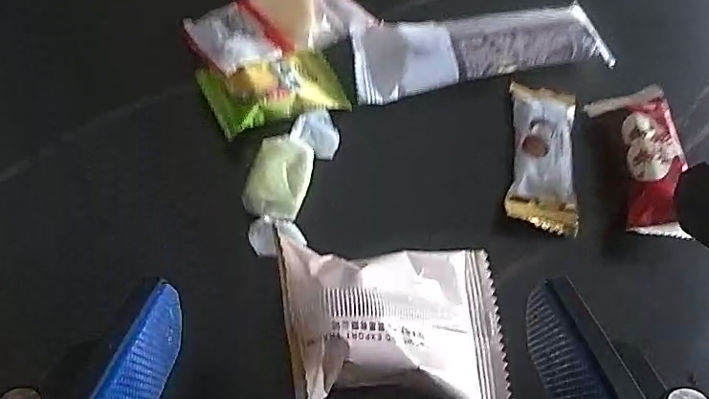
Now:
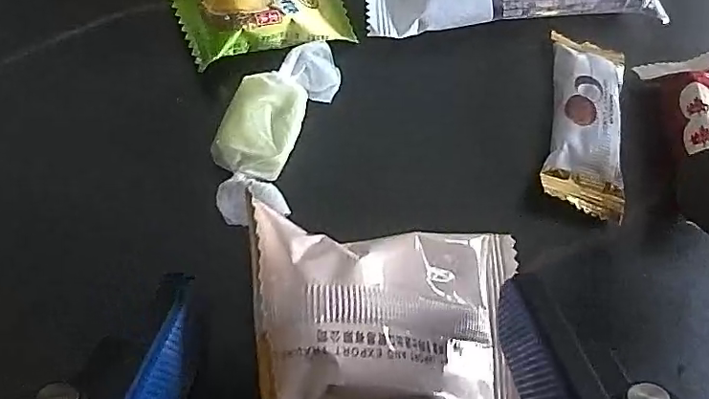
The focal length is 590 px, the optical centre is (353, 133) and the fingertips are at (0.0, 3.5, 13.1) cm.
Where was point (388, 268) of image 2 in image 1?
[383, 276]
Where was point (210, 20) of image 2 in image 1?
[232, 99]
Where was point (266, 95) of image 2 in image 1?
[281, 154]
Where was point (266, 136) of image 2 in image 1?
[284, 185]
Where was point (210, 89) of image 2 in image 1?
[237, 154]
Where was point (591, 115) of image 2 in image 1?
[544, 149]
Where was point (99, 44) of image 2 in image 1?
[143, 121]
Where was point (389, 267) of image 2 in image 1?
[384, 275]
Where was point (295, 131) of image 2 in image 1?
[306, 181]
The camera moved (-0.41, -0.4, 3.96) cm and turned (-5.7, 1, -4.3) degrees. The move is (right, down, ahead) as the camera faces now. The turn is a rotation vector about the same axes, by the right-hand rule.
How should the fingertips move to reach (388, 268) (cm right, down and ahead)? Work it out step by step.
Same point in image 1: (383, 276)
Lens distortion: small
Corrected for the turn = (383, 276) rotated by (5.7, -1, 4.3) degrees = (364, 217)
Parallax in y = 217 - 268 = -51 px
Pixels from centre = 217 - 133 = 84 px
Depth = (focal length × move down - pixels from centre × move ahead) / parallax = (590 × (-0.4) - 84 × 3.96) / (-51) = (-236 - 332.64) / (-51) = -568.64 / (-51) = 11.1 cm
Right of the camera = (x - centre x) × depth / focal length = (388 - 353) × 11.1 / 590 = 0.7 cm
Down from the camera = (y - centre y) × depth / focal length = (268 - 133) × 11.1 / 590 = 2.5 cm
Offset = (right, down, depth) - fingertips = (0.7, 2.5, 11.1) - (0.0, 3.5, 13.1) = (0.7, -1.0, -2.0) cm
Between the fingers? maybe
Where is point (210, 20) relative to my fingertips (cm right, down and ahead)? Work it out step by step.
Same point in image 1: (232, 99)
Lens distortion: too large to triangulate
Depth by eye ≈ 14.4 cm
Right of the camera ≈ -3.6 cm
Down from the camera ≈ -2.9 cm
Offset = (right, down, depth) - fingertips = (-3.6, -2.9, 14.4) - (0.0, 3.5, 13.1) = (-3.6, -6.4, 1.3) cm
Between the fingers? no
